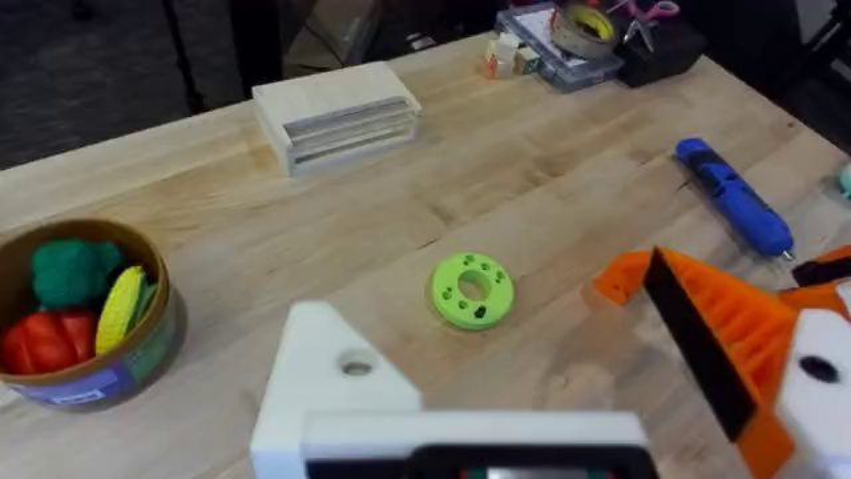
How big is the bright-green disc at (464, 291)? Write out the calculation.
True size ~ 8.9 cm
Opposite edges: (431, 291), (512, 291)
Size in pixels = 512 - 431 = 81 px
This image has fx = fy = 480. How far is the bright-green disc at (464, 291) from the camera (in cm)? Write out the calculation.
Distance = focal length * true size / size in pixels = 480 * 8.9 / 81 = 52.7 cm
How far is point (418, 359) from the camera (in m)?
0.480
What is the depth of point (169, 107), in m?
1.838
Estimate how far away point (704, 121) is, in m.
0.796
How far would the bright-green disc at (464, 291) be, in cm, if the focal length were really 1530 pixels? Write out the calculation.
Distance = focal length * true size / size in pixels = 1530 * 8.9 / 81 = 168.1 cm
